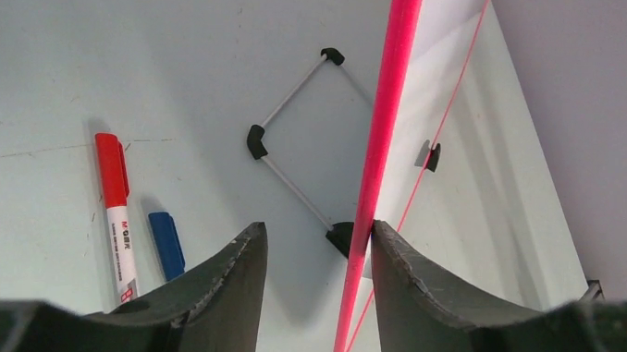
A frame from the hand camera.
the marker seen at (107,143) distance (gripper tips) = 14 cm.
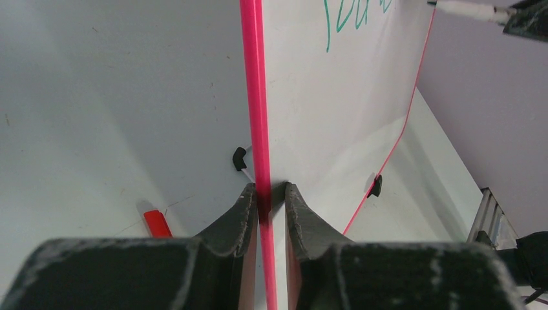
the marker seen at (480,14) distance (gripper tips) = 20 cm.
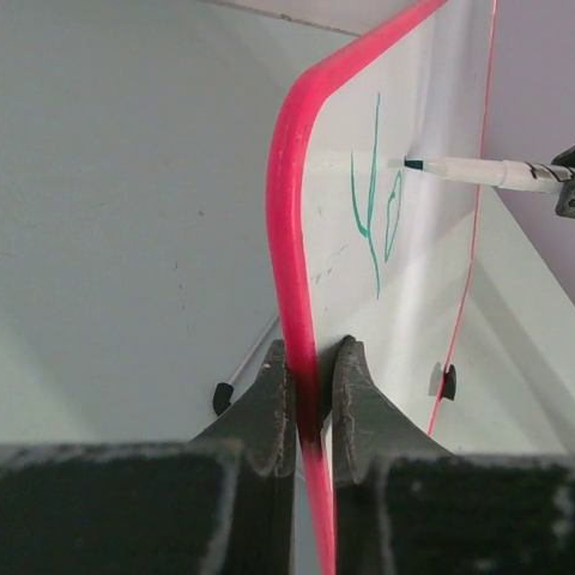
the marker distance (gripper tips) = 10 cm.
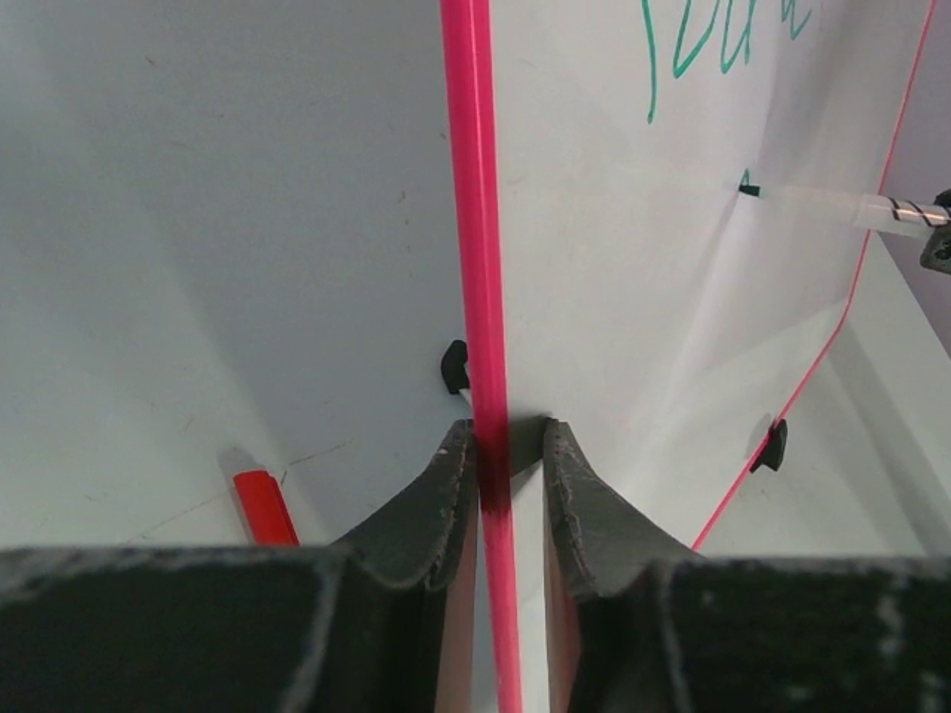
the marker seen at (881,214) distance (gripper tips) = 13 cm.
